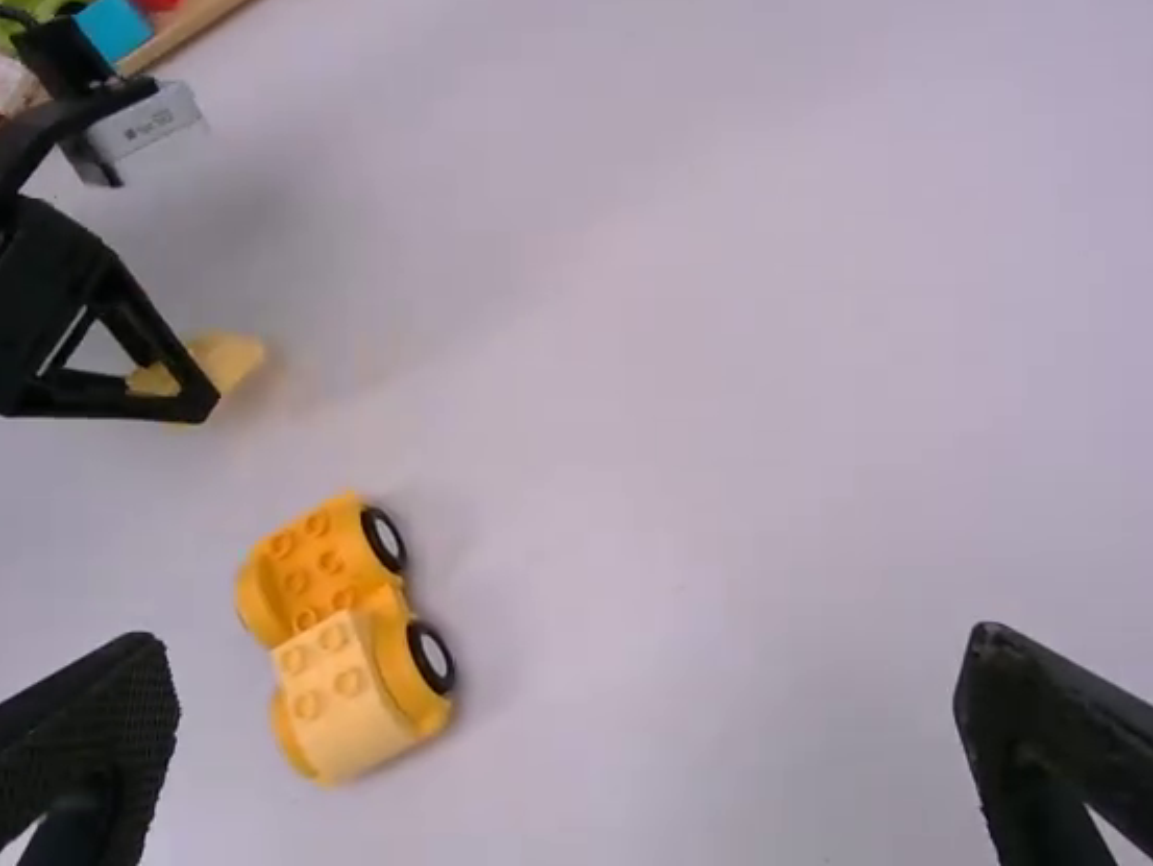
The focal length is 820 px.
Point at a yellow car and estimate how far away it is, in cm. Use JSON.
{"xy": [351, 647], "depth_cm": 27.4}
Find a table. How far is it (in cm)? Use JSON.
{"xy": [722, 345], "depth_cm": 31.9}
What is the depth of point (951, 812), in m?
0.248
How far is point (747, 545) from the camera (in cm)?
29.1
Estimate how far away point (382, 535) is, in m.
0.311
